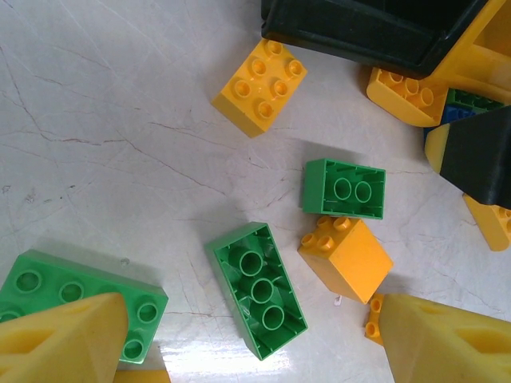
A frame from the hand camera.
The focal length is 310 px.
For the green lego at pixel <339, 187> to get to the green brick at pixel <43, 281>, it must be dragged across the image to the left.
The side of the image the yellow brick at pixel <492, 219> must move toward to reach the orange lego at pixel <343, 251> is the left.
Compared with the orange lego at pixel <343, 251>, the yellow brick at pixel <492, 219> is, in distance from the camera, farther.
Toward the green brick at pixel <43, 281>, the green lego at pixel <339, 187> must move in the image in this vertical direction: down.
toward the green brick at pixel <43, 281>, the camera-relative depth direction for the yellow brick at pixel <492, 219>: closer
Considering only the image's vertical axis, the way the green brick at pixel <43, 281> lies from the yellow brick at pixel <492, 219> is down.
Vertical direction of the orange lego at pixel <343, 251> from the green lego at pixel <339, 187> in the frame: down
